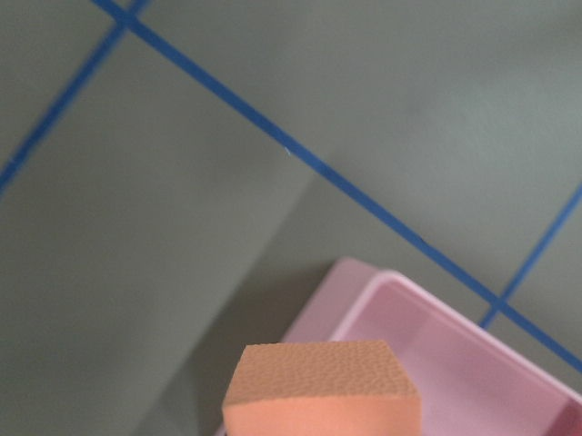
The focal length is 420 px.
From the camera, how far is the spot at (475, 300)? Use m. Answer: 0.387m
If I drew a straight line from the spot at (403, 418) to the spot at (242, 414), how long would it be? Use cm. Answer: 4.7cm
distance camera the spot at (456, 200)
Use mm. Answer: 373mm
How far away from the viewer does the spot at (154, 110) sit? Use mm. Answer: 327mm
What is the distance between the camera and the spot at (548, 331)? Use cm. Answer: 40.4cm
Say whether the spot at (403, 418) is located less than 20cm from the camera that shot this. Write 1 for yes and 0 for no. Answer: 1
